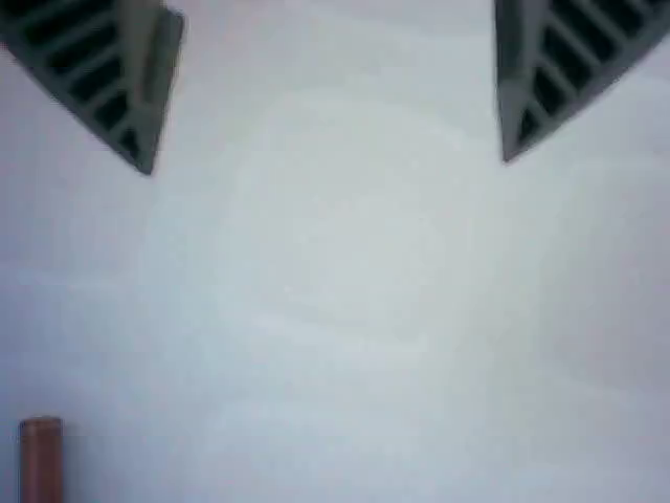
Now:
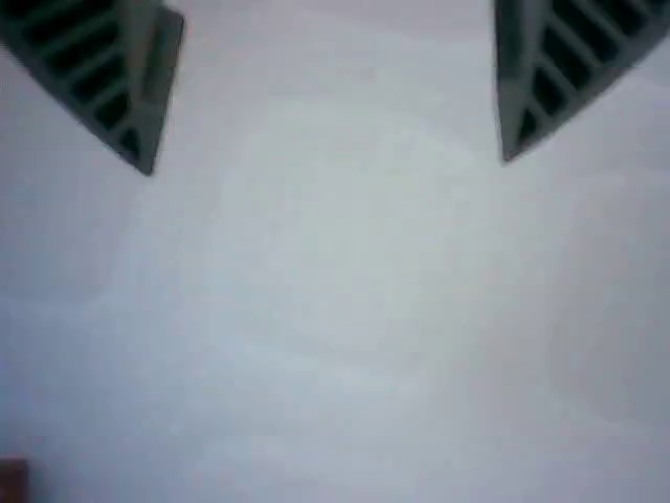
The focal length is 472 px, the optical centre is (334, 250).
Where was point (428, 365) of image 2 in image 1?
[423, 369]
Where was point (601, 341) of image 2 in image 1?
[584, 346]
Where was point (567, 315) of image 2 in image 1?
[552, 322]
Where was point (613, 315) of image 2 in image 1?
[596, 322]
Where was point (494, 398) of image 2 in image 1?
[485, 401]
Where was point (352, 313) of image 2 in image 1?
[351, 320]
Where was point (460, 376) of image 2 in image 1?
[452, 380]
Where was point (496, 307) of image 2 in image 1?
[486, 314]
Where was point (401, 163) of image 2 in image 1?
[396, 181]
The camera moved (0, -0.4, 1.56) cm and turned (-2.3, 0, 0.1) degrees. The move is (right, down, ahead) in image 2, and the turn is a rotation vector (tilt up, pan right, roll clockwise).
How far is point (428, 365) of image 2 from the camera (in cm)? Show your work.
Match in image 1: (423, 369)
Lens distortion: small
With the camera's turn undone = (423, 369) rotated by (2.3, 0, -0.1) degrees = (422, 349)
Shift in y = 349 - 365 = -16 px
Pixels from centre = 349 - 250 = 99 px
Depth = (focal length * move down - pixels from centre * move ahead) / shift = (472 * (-0.4) - 99 * 1.56) / (-16) = (-188.8 - 154.44) / (-16) = -343.24 / (-16) = 21.5 cm
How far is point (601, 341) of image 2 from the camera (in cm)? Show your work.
Match in image 1: (584, 346)
Lens distortion: small
With the camera's turn undone = (584, 346) rotated by (2.3, 0, -0.1) degrees = (582, 326)
Shift in x = 582 - 601 = -19 px
Pixels from centre = 582 - 334 = 248 px
Depth = (focal length * move right - pixels from centre * move ahead) / shift = (472 * 0 - 248 * 1.56) / (-19) = (0 - 386.88) / (-19) = -386.88 / (-19) = 20.4 cm
